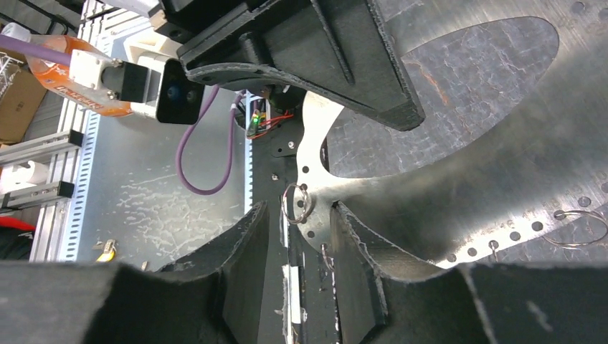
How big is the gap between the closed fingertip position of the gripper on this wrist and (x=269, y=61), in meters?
0.075

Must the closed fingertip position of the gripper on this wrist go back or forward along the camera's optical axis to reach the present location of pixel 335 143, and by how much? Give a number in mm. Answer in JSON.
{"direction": "forward", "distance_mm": 292}

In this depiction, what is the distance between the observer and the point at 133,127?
585 mm

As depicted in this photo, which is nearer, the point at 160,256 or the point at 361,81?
the point at 361,81

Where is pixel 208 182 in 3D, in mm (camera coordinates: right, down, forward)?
(-150, 15, 492)

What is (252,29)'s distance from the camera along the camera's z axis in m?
0.151

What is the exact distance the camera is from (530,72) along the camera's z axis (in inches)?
15.00

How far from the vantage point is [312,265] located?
1.323 feet

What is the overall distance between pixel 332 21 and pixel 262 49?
37 millimetres

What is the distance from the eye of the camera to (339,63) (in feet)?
0.486

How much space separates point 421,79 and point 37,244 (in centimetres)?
73.7

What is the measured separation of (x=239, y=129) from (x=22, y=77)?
2331 millimetres

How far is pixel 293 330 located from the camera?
1.273 feet

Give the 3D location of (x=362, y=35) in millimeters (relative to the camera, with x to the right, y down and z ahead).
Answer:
(28, -64, 143)

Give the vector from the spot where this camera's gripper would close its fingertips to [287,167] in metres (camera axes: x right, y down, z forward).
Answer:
(-0.021, -0.025, 0.299)

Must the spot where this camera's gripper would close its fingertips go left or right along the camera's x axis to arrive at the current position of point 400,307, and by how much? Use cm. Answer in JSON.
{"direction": "right", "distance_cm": 1.8}

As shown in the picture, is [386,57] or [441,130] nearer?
[386,57]

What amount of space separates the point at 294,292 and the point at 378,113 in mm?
316

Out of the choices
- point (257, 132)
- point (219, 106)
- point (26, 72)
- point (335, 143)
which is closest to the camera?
point (335, 143)

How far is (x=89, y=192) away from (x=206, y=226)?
0.917 feet

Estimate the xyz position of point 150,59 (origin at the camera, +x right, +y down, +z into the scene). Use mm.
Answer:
(-90, -68, 183)

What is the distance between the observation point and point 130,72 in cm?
17.7

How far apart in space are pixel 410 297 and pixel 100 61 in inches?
7.91

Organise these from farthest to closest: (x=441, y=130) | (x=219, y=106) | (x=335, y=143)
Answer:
(x=219, y=106) > (x=335, y=143) > (x=441, y=130)

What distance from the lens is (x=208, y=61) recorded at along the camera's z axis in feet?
0.534

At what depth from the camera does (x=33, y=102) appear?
2049 mm

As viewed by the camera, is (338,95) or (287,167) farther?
(287,167)
